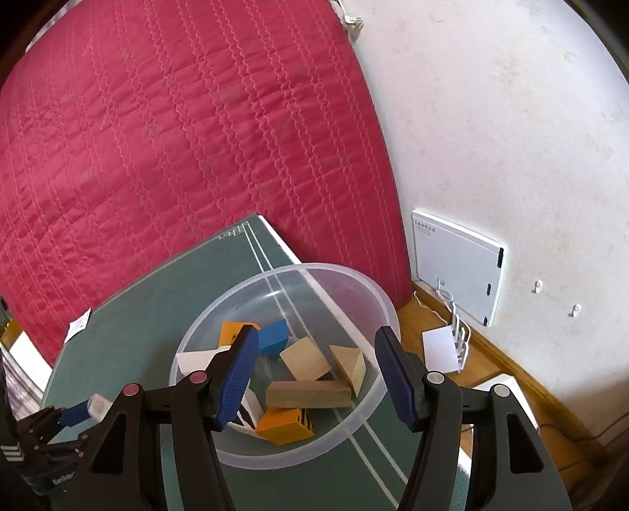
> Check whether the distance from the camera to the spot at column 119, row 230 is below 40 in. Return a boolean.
true
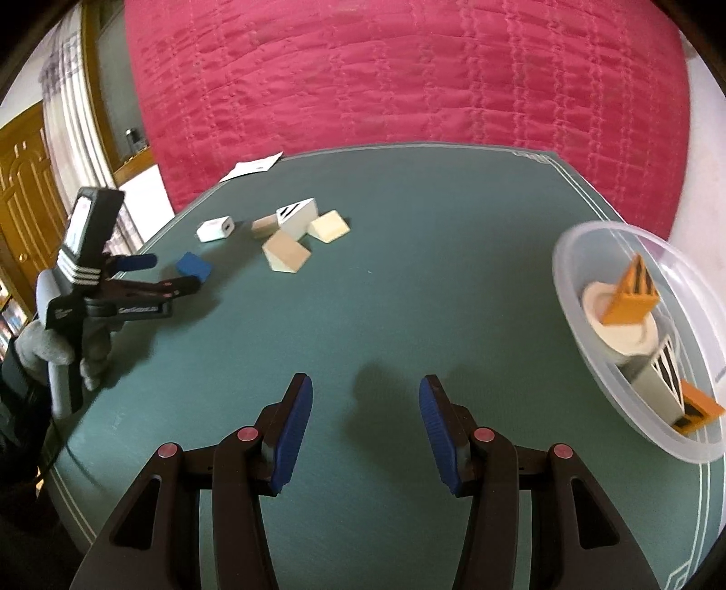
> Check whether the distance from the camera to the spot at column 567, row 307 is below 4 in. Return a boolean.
false
